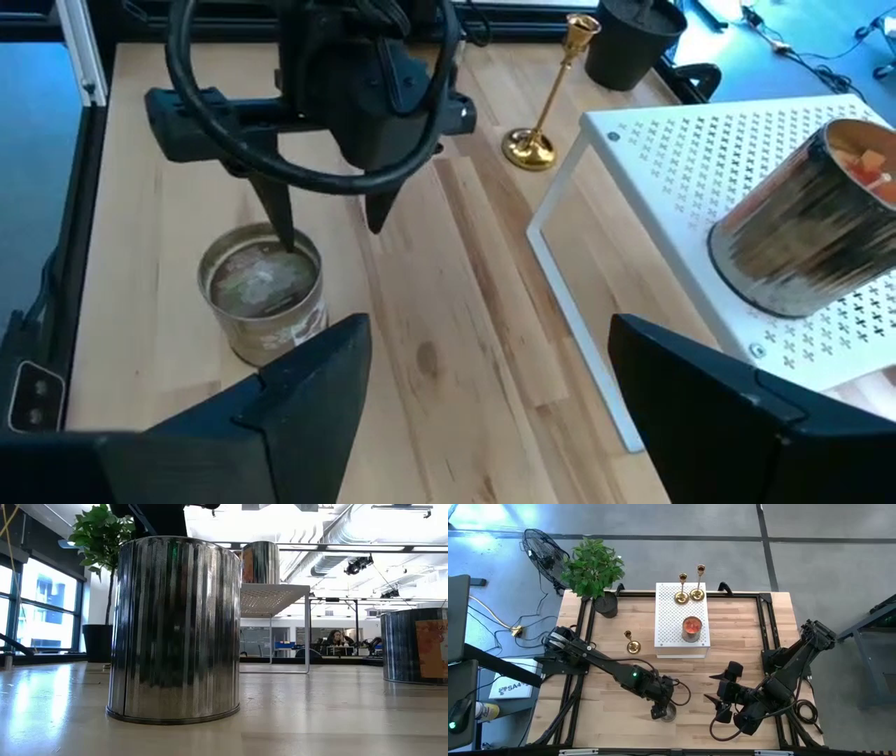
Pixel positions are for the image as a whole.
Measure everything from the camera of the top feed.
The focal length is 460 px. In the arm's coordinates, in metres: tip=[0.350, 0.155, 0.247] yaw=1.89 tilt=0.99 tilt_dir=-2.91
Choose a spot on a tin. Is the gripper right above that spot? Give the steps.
Tin: at (266, 297)
Spot straight below the gripper: (423, 490)
Error right in the picture ≈ -0.116 m
Error up in the picture ≈ 0.104 m
Picture right, in the arm's axes = (cos(yaw), sin(yaw)) = (cos(1.89), sin(1.89)) = (-0.314, 0.949)
Picture up, in the arm's axes = (-sin(yaw), cos(yaw)) = (-0.949, -0.314)
Move = error right × picture right + error up × picture up = -0.116 × (-0.314, 0.949) + 0.104 × (-0.949, -0.314) = (-0.062, -0.143) m
New position = tip + move = (0.350, 0.155) + (-0.062, -0.143) = (0.288, 0.012) m
Distance to move = √((-0.062)² + (-0.143)²) = 0.156 m
Lined up (within 0.02 m)? 0.156 ≥ 0.02, so no
